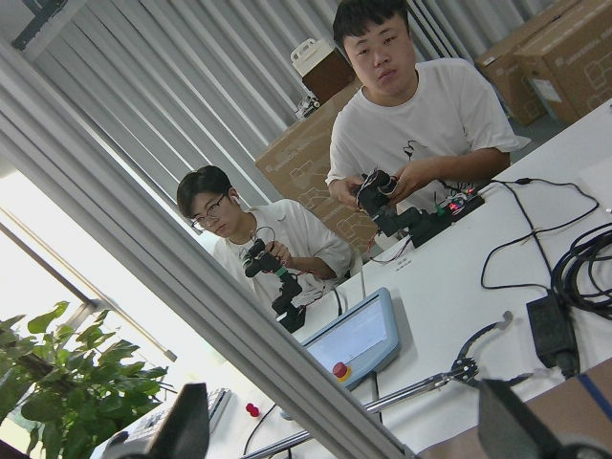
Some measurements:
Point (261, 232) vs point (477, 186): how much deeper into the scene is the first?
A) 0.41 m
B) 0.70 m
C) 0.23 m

A

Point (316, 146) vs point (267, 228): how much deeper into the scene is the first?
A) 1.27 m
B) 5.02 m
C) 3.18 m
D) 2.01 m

A

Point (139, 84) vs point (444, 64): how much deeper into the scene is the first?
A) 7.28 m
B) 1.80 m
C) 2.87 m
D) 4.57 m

B

